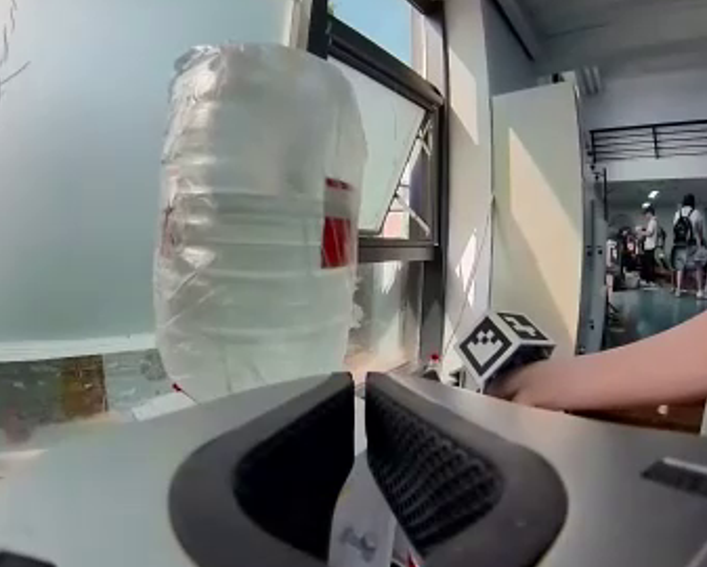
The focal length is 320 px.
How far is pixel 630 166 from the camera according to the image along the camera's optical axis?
4333 millimetres

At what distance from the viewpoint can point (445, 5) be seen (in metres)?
1.419

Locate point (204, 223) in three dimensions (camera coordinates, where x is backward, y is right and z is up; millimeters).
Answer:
(-292, -147, 55)

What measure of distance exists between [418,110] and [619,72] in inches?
231.20

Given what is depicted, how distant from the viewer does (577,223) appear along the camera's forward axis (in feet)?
3.899

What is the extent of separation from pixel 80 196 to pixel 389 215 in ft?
4.095

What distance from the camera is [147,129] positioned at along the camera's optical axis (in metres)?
0.685

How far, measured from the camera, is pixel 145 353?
0.830 meters

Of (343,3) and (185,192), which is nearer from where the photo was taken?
(185,192)

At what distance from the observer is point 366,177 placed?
4.377ft

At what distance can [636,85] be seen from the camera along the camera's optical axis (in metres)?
3.846

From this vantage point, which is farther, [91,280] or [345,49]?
[345,49]

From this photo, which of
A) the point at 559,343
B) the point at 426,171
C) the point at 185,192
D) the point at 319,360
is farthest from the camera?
the point at 426,171

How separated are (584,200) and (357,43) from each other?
3.891 feet

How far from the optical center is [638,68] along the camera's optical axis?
3668 millimetres

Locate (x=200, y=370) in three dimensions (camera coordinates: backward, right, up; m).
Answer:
(-0.317, -0.157, -0.095)

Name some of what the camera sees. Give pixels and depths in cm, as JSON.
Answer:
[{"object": "bottle", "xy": [256, 211], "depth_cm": 29.5}]

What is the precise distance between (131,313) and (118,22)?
31.01 inches
